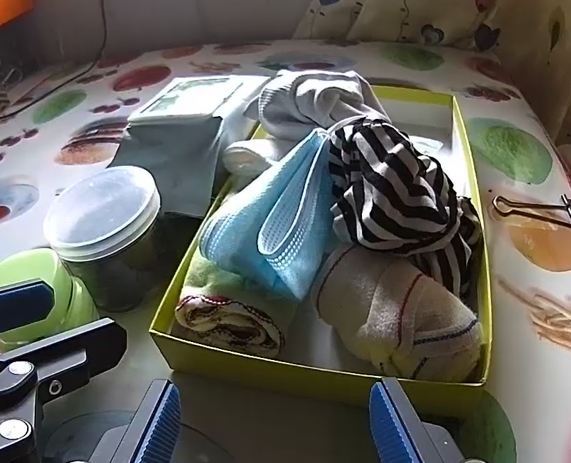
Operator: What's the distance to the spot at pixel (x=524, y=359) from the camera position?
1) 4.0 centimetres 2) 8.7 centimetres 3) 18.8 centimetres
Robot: 3) 18.8 centimetres
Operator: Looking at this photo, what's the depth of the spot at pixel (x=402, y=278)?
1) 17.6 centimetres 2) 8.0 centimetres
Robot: 1) 17.6 centimetres
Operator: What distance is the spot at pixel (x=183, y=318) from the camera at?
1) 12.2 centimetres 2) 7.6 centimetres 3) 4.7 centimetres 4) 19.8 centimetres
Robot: 4) 19.8 centimetres
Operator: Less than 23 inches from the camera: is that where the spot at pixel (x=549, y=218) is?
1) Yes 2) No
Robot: 1) Yes
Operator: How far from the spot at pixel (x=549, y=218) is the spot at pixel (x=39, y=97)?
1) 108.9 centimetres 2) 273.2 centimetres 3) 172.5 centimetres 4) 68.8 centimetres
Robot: 4) 68.8 centimetres
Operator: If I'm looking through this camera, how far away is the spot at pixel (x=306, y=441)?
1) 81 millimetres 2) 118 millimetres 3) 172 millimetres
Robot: 3) 172 millimetres
